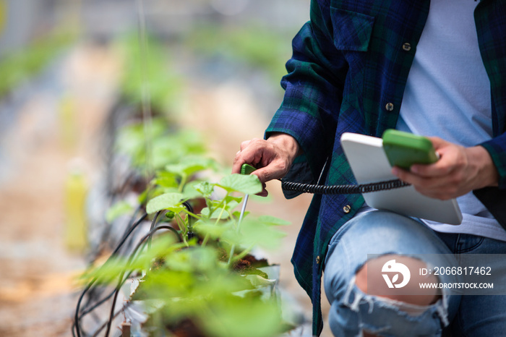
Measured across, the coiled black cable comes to 0.5 inches.
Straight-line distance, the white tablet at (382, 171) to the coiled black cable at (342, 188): 3.6 inches.
